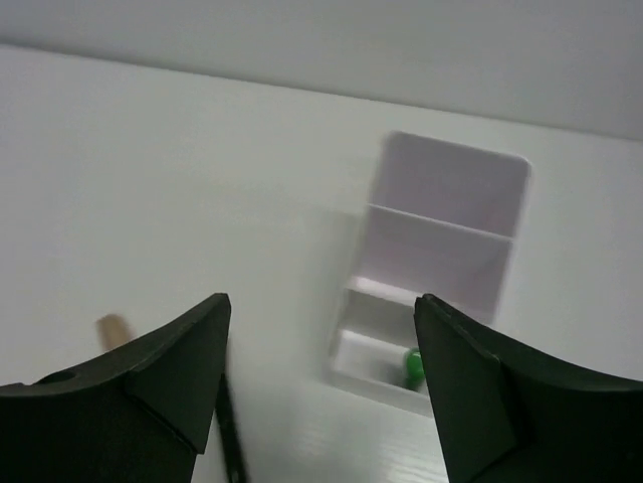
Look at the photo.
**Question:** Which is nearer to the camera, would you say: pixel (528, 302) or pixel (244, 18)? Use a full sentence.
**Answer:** Of pixel (528, 302) and pixel (244, 18), nearest the camera position is pixel (528, 302).

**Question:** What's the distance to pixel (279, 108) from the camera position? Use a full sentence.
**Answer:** The scene depth at pixel (279, 108) is 0.45 m.

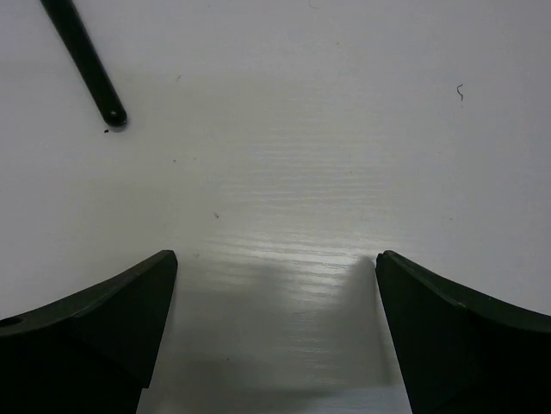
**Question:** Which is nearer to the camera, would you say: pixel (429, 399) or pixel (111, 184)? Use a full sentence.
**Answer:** Of pixel (429, 399) and pixel (111, 184), nearest the camera position is pixel (429, 399).

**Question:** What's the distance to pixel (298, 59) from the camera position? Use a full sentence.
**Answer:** The scene depth at pixel (298, 59) is 0.18 m.

